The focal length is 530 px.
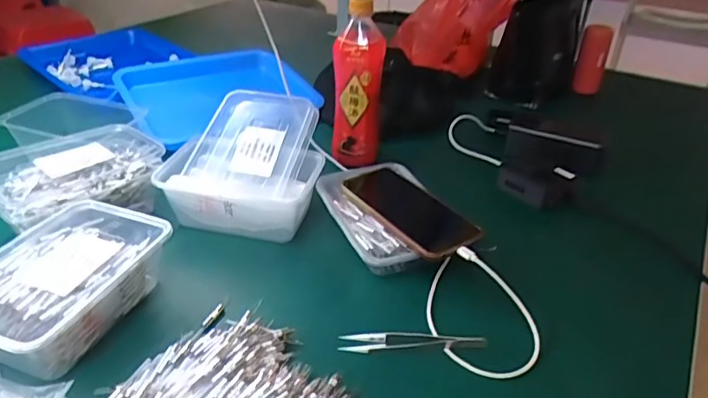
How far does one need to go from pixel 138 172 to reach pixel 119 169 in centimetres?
2.0

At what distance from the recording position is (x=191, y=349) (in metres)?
0.446

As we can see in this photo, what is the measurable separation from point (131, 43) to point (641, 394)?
1125 millimetres

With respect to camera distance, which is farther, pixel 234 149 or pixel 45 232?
pixel 234 149

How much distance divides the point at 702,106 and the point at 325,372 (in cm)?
99.1

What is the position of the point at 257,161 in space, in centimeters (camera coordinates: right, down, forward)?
(-11.3, -4.4, 62.5)

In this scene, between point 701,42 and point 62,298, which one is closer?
point 62,298

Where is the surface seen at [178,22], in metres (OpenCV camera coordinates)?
(-0.541, -0.543, 1.643)

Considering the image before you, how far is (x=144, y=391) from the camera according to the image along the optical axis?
404mm

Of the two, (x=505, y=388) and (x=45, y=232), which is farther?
(x=45, y=232)

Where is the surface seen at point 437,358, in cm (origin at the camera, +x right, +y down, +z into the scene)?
(7.2, 13.7, 45.8)

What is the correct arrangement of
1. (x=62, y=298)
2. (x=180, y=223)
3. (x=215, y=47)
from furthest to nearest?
(x=215, y=47) > (x=180, y=223) > (x=62, y=298)

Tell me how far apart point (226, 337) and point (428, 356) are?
17.2cm

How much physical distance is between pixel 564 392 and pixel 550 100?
2.178 feet

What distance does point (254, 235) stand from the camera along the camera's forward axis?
59.4 centimetres

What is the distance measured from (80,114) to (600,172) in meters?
0.771

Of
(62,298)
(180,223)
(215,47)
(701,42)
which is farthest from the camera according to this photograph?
(701,42)

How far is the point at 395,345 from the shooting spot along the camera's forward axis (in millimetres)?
466

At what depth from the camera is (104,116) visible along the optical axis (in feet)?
2.687

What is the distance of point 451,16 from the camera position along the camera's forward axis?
94.0 cm

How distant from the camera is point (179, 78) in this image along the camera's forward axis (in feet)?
3.037

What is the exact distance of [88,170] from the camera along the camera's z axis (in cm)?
58.5

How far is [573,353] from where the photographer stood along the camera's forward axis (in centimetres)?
47.3
